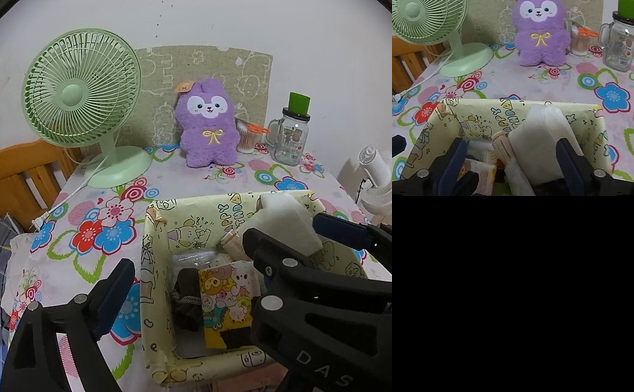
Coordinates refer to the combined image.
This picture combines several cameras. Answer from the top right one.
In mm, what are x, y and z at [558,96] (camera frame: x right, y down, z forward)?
(91, -3, 316)

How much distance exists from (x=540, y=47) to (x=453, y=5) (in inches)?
8.48

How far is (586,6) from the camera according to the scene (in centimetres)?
37.9

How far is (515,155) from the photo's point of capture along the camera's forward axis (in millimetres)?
168

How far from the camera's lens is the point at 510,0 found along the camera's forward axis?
0.419 metres

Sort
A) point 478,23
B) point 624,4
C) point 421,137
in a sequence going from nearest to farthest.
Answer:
point 421,137 → point 624,4 → point 478,23

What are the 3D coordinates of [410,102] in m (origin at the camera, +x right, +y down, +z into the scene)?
(-0.271, 0.010, 0.367)

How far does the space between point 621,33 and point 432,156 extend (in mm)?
425

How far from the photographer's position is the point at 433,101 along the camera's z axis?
0.354 metres

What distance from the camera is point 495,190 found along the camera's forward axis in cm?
15.1

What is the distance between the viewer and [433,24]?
11.04 inches

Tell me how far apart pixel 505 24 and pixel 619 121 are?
0.419m

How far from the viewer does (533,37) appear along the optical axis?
35.7 centimetres

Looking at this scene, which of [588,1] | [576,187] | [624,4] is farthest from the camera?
[588,1]

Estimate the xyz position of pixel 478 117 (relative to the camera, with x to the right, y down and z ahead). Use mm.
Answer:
(-44, 24, 199)

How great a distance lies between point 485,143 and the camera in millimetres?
238

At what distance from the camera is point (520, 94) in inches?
13.14

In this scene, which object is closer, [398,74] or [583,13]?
[583,13]

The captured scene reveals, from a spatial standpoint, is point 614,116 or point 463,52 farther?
point 463,52

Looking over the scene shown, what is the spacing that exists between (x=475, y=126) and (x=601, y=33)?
370 millimetres

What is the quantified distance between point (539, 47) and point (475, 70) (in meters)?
0.180

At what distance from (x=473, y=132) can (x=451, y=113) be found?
49 mm

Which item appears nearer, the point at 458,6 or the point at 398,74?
the point at 458,6
